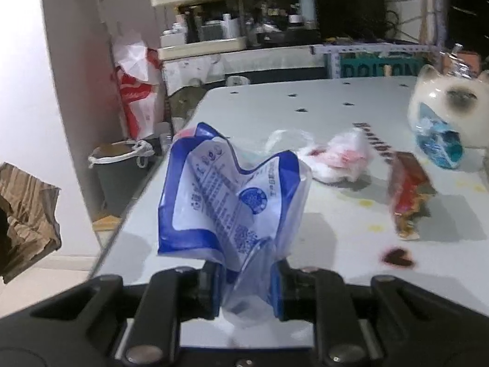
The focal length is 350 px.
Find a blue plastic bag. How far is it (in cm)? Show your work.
Position in the image: (230, 212)
Edge pixels: (159, 202), (290, 242)
Size in the image = sqrt((290 - 159)**2 + (242 - 202)**2) = 137 px
Real size ~ 5.5 cm
Depth = focal length * real size / size in the image = 350 * 5.5 / 137 = 14.1 cm
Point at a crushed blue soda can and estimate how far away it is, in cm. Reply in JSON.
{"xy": [439, 141], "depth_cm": 41.7}
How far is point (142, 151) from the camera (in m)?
1.36
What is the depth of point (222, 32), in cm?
119.6
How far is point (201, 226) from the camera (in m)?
0.13
